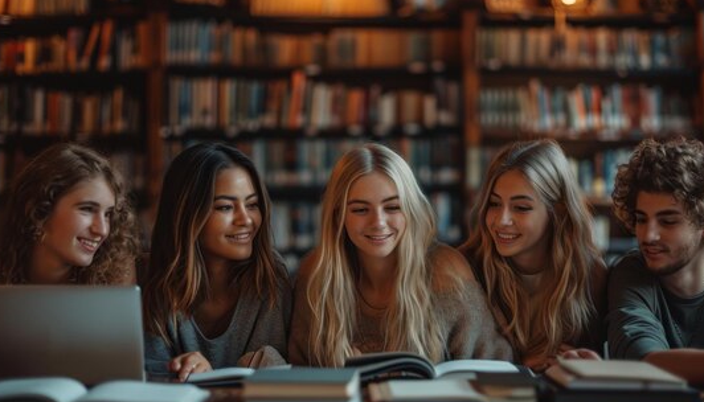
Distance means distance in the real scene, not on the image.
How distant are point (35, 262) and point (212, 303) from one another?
54 cm

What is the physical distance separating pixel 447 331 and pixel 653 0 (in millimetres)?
4152

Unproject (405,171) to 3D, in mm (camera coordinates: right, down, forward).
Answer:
(149, -83, 2486)

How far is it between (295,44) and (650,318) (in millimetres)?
3634

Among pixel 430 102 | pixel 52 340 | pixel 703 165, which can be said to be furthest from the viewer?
pixel 430 102

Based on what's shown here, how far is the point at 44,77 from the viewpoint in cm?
544

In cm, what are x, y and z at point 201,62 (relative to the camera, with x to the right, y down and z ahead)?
(-89, -82, 533)

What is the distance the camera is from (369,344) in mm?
2395

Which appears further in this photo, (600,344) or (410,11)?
(410,11)

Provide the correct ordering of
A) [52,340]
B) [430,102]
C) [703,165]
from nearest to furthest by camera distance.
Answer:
[52,340], [703,165], [430,102]

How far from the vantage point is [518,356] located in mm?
2412

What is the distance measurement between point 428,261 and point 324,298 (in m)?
0.32

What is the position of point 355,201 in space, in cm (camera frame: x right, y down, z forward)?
(1, 0, 244)

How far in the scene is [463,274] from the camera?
242 centimetres

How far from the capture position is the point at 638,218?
7.49 ft

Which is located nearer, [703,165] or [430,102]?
[703,165]

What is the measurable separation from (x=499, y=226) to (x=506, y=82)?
3216 mm

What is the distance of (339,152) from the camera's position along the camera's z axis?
5.29 meters

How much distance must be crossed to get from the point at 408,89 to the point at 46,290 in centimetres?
404

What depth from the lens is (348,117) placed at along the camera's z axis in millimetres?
5331

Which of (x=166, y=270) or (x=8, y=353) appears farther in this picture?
(x=166, y=270)

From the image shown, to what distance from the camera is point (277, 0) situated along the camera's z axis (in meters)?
5.59

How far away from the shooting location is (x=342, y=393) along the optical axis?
1.43 m
